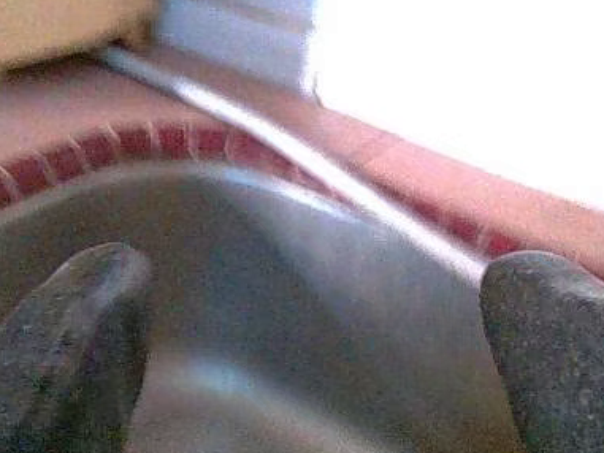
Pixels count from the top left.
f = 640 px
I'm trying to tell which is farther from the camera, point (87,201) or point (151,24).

point (151,24)

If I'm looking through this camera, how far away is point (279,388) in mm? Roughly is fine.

343

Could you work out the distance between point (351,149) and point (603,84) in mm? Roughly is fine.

121

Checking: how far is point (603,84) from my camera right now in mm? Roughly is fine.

304

